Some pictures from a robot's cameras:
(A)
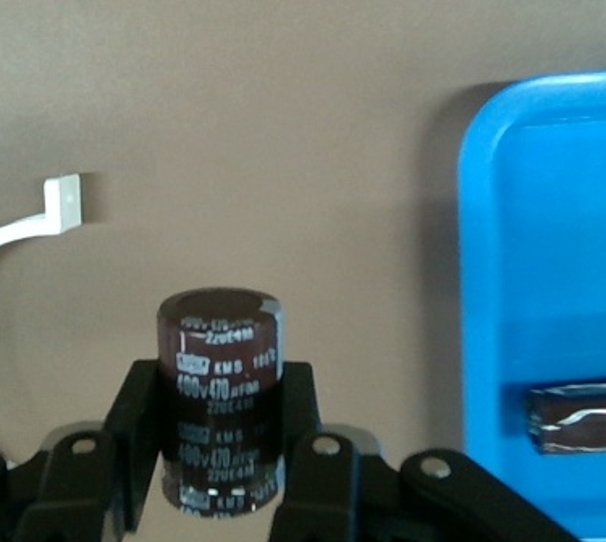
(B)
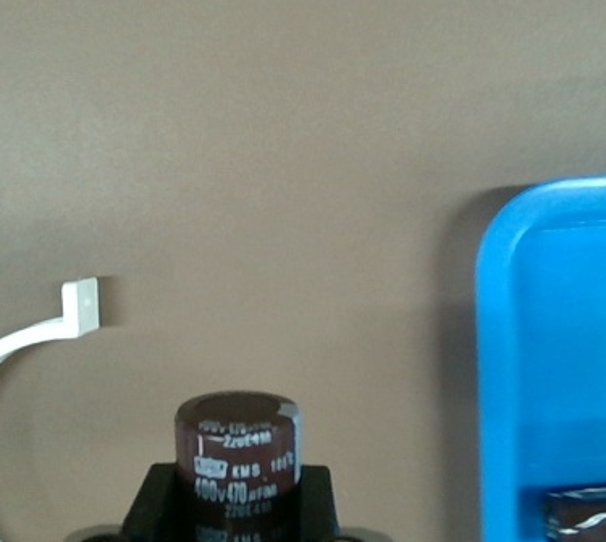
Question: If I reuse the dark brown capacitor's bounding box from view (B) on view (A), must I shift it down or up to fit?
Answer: up

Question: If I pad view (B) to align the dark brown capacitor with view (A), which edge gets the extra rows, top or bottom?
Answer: bottom

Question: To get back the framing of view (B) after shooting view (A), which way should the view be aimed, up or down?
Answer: up

